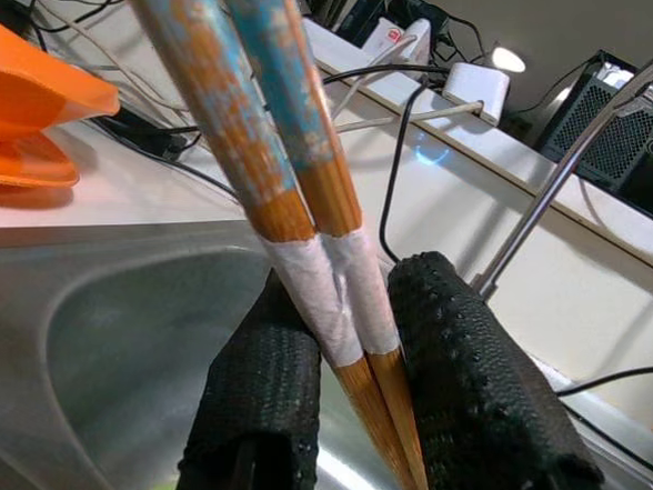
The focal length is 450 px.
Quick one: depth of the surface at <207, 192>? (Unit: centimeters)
54.1 centimeters
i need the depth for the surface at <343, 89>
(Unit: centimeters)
54.2 centimeters
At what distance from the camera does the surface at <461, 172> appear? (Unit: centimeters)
54.5 centimeters
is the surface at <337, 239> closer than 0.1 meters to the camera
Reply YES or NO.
YES
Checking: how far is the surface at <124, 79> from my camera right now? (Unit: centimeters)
60.4 centimeters
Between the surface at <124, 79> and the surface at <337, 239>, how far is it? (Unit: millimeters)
650 millimeters
